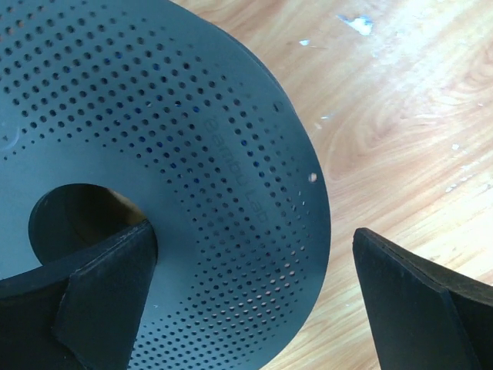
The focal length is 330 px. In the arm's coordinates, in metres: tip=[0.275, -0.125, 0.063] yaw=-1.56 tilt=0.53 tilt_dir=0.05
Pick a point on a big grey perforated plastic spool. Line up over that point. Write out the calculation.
Big grey perforated plastic spool: at (105, 94)
Spot straight below the gripper: (256, 229)
Error right in the picture ≈ -0.048 m
Error up in the picture ≈ 0.060 m
Picture right, in the arm's axes = (cos(yaw), sin(yaw)) = (cos(-1.56), sin(-1.56)) = (0.011, -1.000)
Picture up, in the arm's axes = (-sin(yaw), cos(yaw)) = (1.000, 0.011)
Move = error right × picture right + error up × picture up = -0.048 × (0.011, -1.000) + 0.060 × (1.000, 0.011) = (0.059, 0.049) m
Goal = tip + move = (0.275, -0.125) + (0.059, 0.049) = (0.334, -0.076) m
Distance to move = √(0.059² + 0.049²) = 0.077 m
Lined up before the move (within 0.02 m)? 0.077 ≥ 0.02, so no
